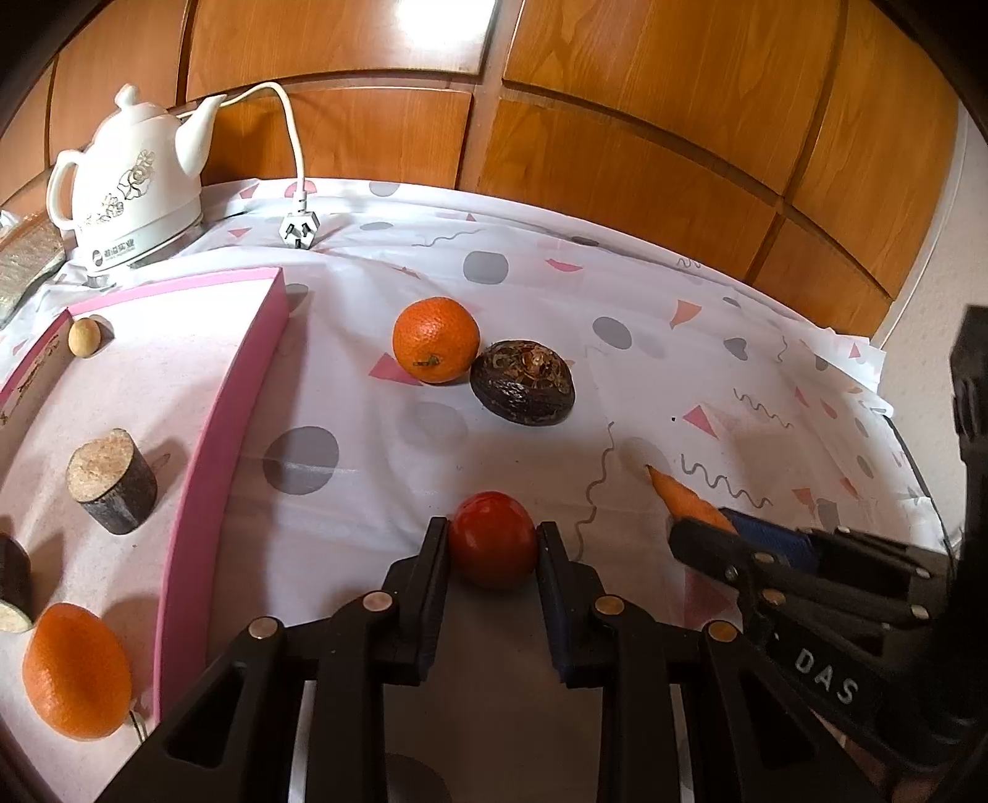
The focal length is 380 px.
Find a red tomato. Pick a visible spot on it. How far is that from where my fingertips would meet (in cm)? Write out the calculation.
Where the fingertips would meet: at (489, 529), depth: about 13.1 cm
Red tomato: at (492, 539), depth: about 10.3 cm
Forward = object depth - fingertip depth = 10.3 - 13.1 = -2.8 cm
Right of the fingertips: about 0.1 cm
Down from the fingertips: about -0.4 cm
Total distance = sqrt(forward^2 + right^2 + down^2) = sqrt((-2.8)^2 + 0.1^2 + (-0.4)^2) = 2.8 cm
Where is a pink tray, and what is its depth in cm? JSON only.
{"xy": [216, 432], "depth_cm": 9.8}
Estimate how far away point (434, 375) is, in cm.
16.2
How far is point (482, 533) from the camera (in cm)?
10.4
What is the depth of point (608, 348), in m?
0.234
